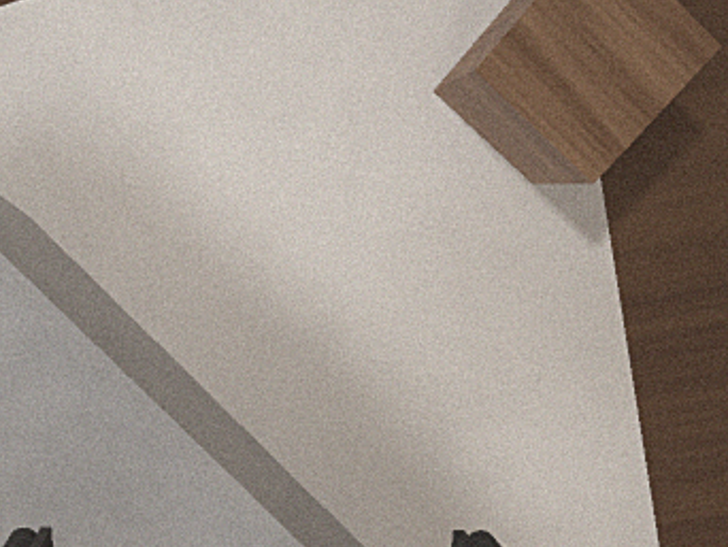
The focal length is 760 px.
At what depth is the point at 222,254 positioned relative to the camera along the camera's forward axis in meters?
0.23

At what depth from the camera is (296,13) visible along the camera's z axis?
0.22 meters

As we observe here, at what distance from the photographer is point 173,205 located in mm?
224

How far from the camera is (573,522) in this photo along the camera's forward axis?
255 millimetres

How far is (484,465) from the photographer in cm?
24.8

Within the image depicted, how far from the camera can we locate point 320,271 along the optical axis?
0.23 meters

